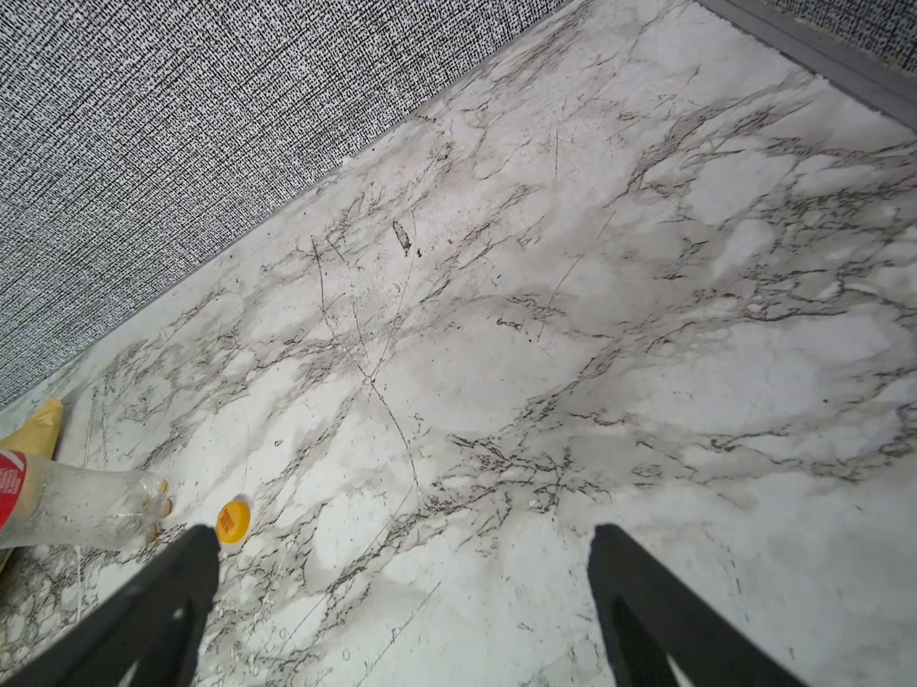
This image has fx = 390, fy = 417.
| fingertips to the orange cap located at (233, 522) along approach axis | 150 millimeters. |
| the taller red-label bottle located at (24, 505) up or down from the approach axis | Down. |
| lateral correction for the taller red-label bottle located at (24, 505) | Left. |
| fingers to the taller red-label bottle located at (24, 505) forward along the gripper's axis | 126 millimeters. |
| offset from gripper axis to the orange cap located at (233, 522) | 143 millimeters to the left and 177 millimeters down. |
